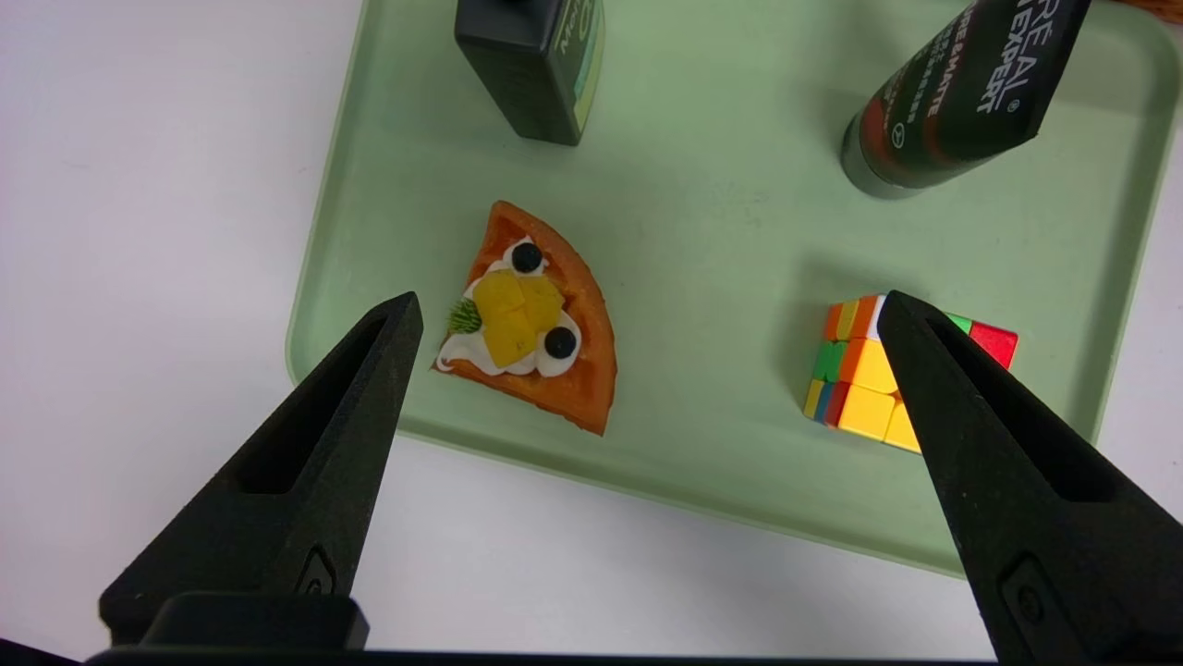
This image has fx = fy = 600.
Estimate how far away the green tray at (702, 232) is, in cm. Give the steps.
Real size ≈ 38.5 cm
Edges: (338, 112), (1127, 314)
Size in the image = sqrt((1127 - 338)^2 + (314 - 112)^2) = 814 px
Distance = focal length * real size / size in the image = 600 * 38.5 / 814 = 28.4 cm
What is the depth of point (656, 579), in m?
0.29
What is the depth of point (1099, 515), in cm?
6.9
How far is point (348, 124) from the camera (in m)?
0.31
